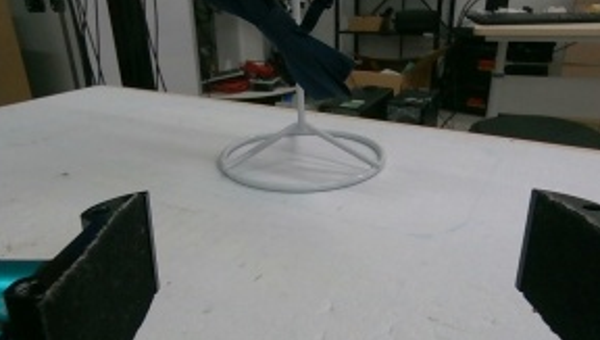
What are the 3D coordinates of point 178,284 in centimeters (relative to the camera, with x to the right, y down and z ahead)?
(-6.1, 5.7, 22.1)

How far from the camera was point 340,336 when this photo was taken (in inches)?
7.28

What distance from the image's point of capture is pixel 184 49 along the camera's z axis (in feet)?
8.928

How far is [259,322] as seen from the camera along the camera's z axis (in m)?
0.195

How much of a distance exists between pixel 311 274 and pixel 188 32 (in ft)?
8.953

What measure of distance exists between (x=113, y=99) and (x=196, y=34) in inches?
103.20

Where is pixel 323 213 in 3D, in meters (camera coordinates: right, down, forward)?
(0.015, 0.028, 0.288)

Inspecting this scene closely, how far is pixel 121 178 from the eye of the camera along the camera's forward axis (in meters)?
0.350

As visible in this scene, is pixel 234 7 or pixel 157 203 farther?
pixel 157 203

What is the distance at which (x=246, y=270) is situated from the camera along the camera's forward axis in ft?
0.761

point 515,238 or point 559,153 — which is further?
point 559,153

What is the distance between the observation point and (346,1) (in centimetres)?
326.0

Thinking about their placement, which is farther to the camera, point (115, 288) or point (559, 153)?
point (559, 153)

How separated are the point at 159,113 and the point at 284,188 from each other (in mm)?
274

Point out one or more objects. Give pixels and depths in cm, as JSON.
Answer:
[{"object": "white mat", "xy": [286, 261], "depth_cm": 23.8}]

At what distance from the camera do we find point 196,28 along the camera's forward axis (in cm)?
307.2

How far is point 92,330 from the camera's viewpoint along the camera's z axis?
72 millimetres

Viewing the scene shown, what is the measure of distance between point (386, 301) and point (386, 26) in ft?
9.880
